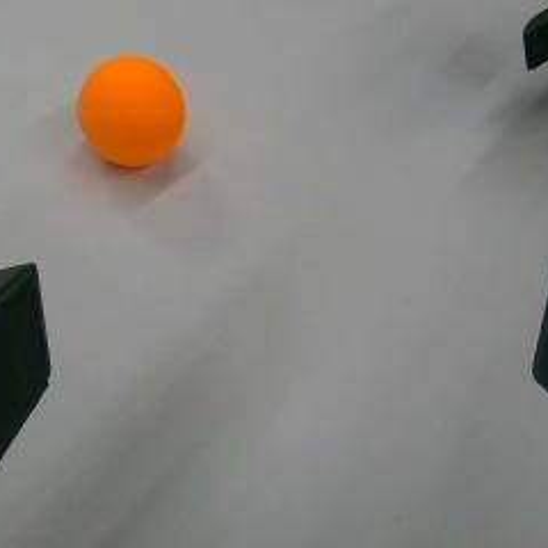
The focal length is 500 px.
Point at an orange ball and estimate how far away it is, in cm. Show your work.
Location: (131, 117)
Edges: (131, 55), (131, 165)
Size in the image = 165 - 55 = 110 px
Actual size ~ 4.0 cm
Depth = focal length * actual size / size in the image = 500 * 4.0 / 110 = 18.2 cm
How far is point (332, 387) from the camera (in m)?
0.17
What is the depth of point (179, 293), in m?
0.18
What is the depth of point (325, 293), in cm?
18.8
